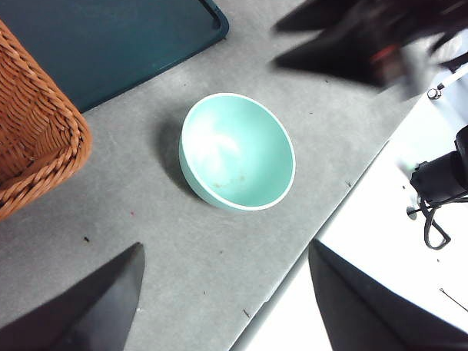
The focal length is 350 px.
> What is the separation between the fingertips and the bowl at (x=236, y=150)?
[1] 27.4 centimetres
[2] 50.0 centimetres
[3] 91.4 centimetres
1
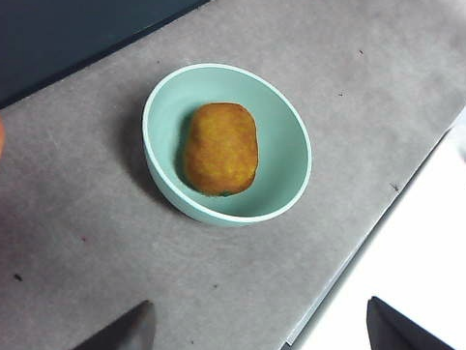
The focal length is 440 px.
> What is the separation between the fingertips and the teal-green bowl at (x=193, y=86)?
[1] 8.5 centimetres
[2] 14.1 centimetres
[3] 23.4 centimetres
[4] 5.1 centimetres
3
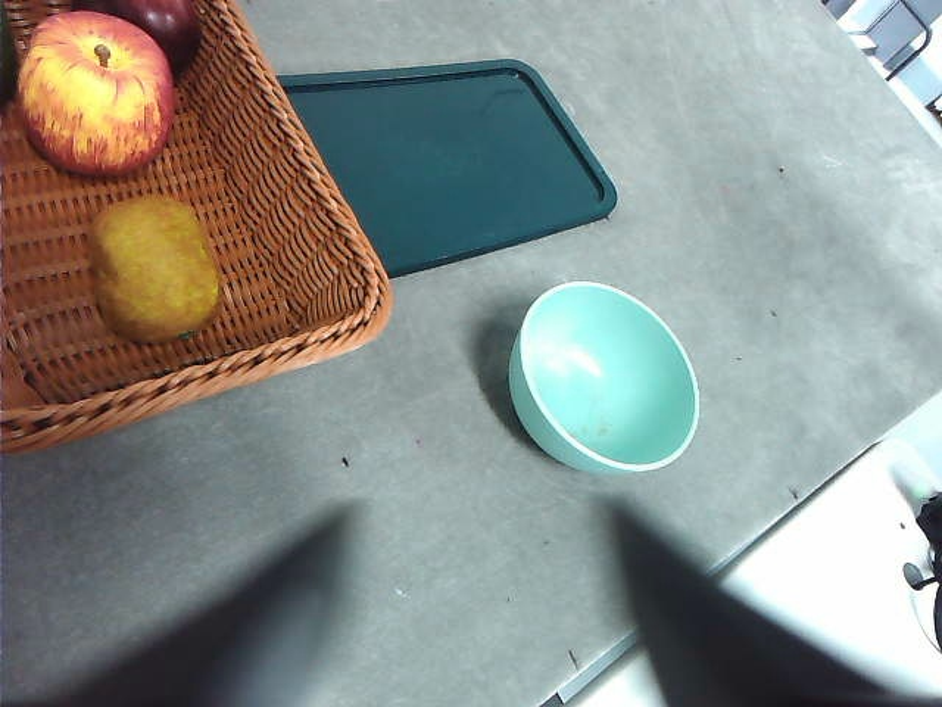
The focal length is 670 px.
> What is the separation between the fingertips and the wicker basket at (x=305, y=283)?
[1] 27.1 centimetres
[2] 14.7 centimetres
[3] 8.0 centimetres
1
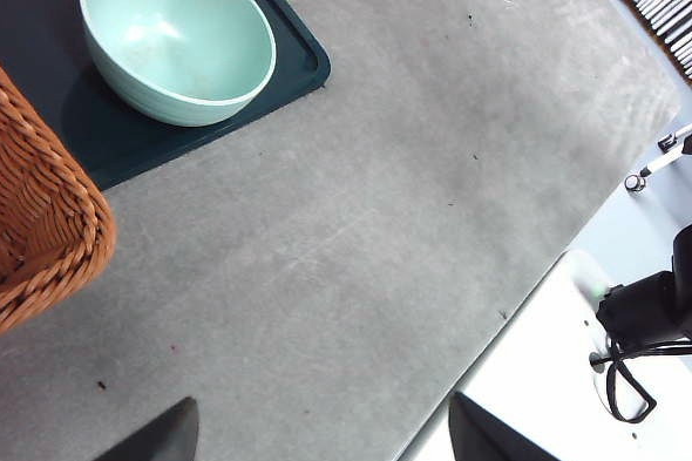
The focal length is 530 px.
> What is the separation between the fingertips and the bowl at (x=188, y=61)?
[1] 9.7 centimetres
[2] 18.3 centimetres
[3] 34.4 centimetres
3
